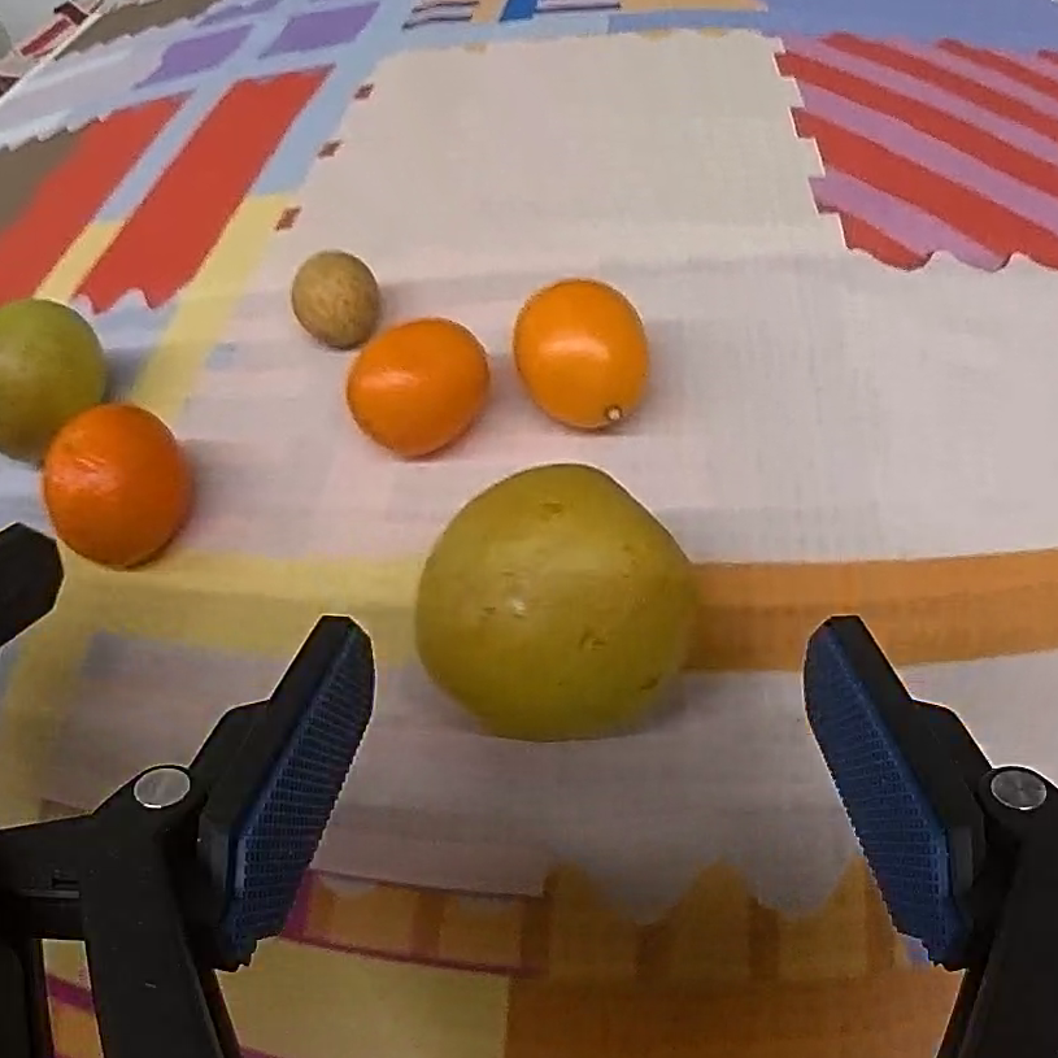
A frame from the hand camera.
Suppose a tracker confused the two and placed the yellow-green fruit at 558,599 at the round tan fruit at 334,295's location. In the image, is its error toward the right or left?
left
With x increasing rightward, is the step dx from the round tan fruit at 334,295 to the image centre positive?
yes
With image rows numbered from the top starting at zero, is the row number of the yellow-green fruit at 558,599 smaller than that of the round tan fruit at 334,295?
no
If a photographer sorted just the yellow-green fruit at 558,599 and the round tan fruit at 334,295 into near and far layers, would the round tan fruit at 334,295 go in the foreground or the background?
the background
